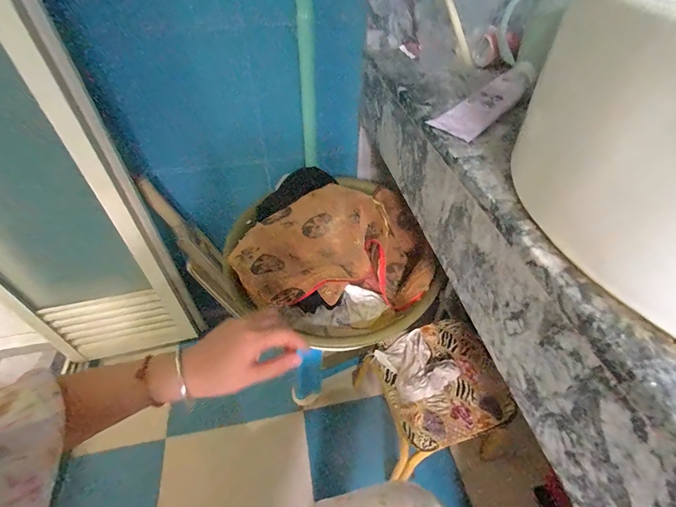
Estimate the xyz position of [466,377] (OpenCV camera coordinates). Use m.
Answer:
(0.242, 0.234, 0.624)

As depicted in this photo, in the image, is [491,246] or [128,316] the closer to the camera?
[491,246]

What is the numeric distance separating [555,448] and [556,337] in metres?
0.092

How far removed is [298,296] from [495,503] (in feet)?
2.180

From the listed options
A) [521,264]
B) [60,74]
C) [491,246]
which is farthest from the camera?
[60,74]

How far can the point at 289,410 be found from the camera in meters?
0.832

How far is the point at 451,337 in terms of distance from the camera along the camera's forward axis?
2.225 feet

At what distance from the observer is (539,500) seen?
0.671 meters

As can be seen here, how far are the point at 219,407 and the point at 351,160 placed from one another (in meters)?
0.681

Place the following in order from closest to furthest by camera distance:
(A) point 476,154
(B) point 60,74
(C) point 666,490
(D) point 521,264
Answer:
(C) point 666,490, (D) point 521,264, (A) point 476,154, (B) point 60,74

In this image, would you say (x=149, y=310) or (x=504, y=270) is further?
(x=149, y=310)

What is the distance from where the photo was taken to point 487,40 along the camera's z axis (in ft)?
1.655

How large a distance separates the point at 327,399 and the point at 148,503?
43.9 centimetres

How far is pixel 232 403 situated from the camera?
83.1 centimetres

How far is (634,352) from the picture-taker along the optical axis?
195 millimetres

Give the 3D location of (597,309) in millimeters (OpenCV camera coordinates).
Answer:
(167, 36, 213)

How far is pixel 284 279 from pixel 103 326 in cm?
59.2

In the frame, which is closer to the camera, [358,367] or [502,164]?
[502,164]

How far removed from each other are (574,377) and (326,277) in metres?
0.331

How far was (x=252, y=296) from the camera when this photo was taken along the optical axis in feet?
1.559

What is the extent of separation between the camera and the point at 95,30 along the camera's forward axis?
20.70 inches

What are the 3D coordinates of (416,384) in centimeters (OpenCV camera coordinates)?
(13.9, 23.2, 58.6)

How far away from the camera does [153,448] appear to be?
76.4cm
